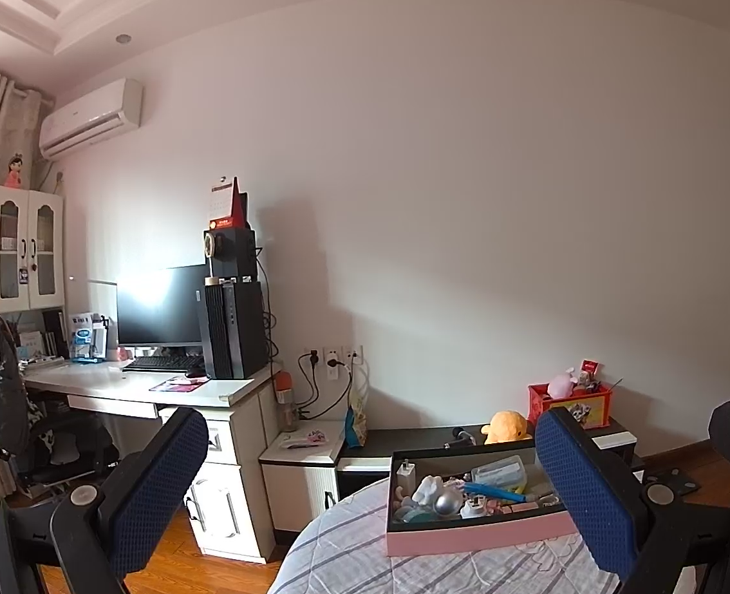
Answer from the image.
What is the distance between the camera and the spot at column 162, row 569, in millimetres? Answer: 1138
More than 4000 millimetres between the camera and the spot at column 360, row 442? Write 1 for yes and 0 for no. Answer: 0
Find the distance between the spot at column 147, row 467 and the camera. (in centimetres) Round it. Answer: 8
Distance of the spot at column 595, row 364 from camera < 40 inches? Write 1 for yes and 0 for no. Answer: 0
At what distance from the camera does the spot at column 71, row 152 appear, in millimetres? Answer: 1877
